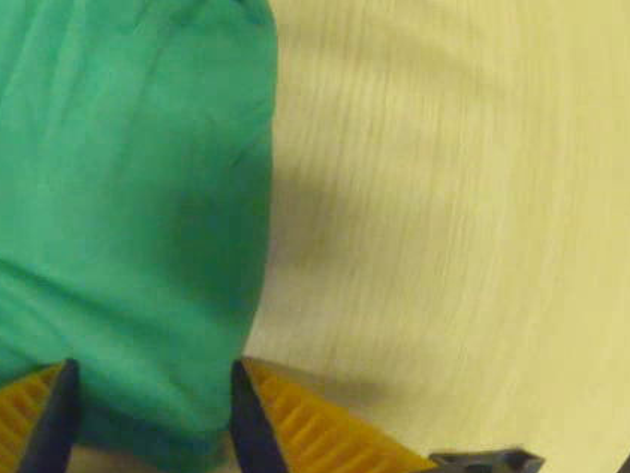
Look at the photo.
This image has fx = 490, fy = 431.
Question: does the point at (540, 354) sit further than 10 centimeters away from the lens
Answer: yes

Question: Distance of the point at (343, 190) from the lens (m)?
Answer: 0.152

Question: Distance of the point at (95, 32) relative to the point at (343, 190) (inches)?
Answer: 3.9

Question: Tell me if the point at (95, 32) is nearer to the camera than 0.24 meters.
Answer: yes

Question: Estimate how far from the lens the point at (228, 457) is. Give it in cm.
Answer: 14.3

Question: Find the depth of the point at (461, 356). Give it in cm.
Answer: 16.2

